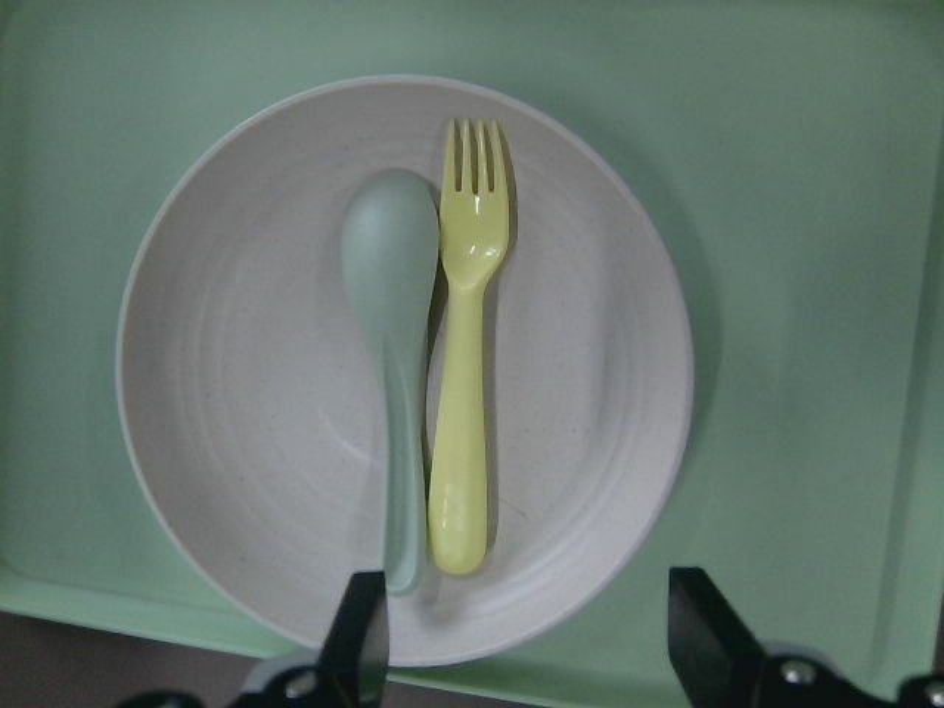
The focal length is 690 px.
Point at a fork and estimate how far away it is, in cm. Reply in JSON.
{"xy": [474, 199], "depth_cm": 24.2}
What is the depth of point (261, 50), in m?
0.259
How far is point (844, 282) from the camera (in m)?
0.238
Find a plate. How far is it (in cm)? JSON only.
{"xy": [251, 397], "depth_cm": 26.1}
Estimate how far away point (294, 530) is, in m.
0.259
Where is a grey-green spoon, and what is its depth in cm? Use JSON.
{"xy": [391, 221], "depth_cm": 23.9}
